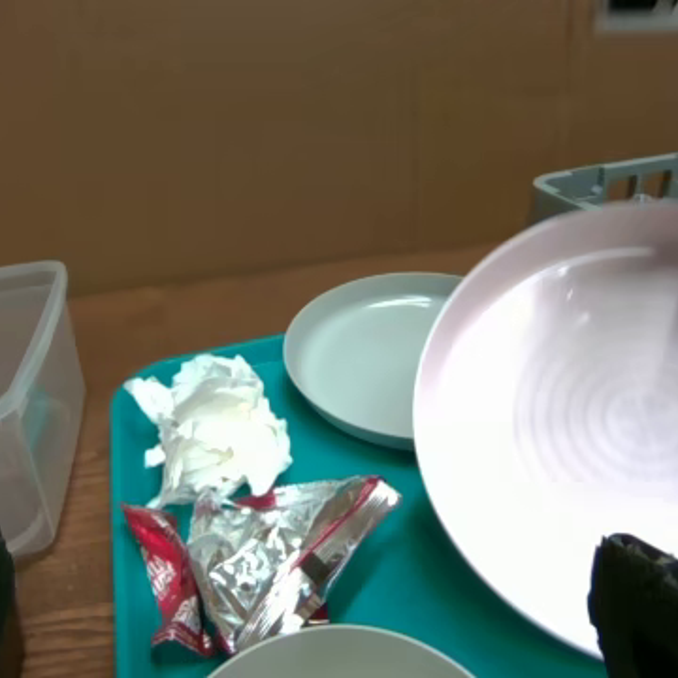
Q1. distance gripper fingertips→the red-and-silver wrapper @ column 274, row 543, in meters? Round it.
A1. Distance is 0.19m.

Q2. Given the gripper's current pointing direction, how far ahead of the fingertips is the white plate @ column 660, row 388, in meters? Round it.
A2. 0.16m more.

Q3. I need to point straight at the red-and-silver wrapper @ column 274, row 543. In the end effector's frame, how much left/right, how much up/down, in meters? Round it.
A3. Move the gripper 0.01m to the left and 0.13m down.

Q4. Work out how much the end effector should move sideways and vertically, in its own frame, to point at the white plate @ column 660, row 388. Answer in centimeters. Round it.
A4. To center the white plate @ column 660, row 388 on the tool axis, the gripper moves 16cm to the right and 6cm down.

